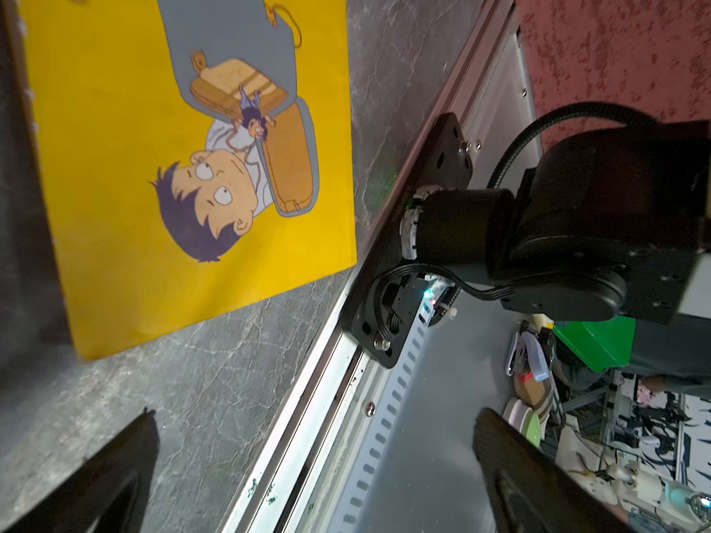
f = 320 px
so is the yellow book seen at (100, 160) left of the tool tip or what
yes
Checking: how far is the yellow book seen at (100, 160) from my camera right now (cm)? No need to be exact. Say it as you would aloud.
ten centimetres
